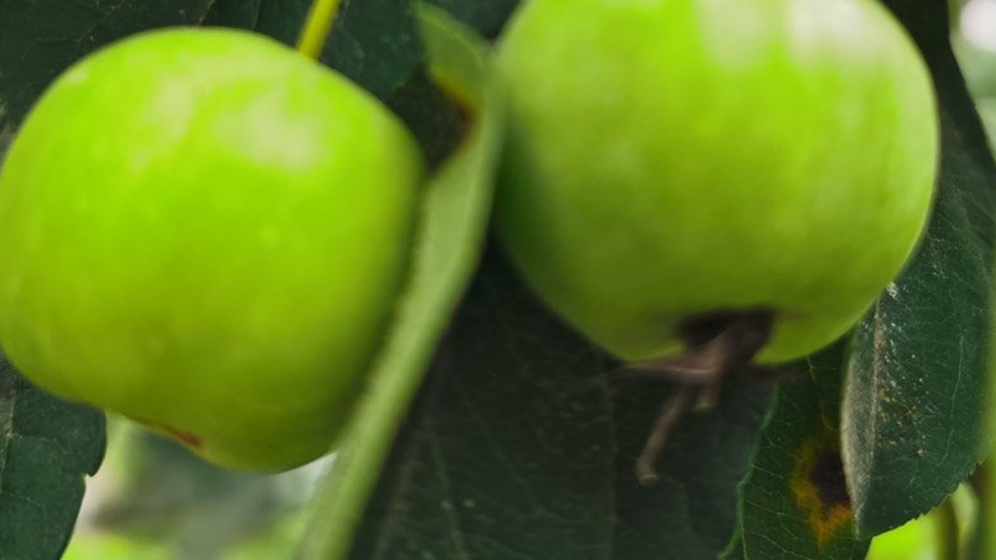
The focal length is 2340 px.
[request] How far away from the viewer does the cluster of fruit at (606,154) sit?
[reply] approx. 18.4 centimetres
[request] How far away from the viewer does the green fruit at (205,242) sit?
[reply] approx. 18.8 centimetres
[request] How far away from the viewer does the green leaf at (928,310) sit?
[reply] approx. 25.0 centimetres
[request] How far away from the viewer does the point at (352,350) sit?
[reply] approx. 19.2 centimetres
[request] How far away from the viewer does the point at (793,114) sit?
[reply] approx. 18.3 centimetres
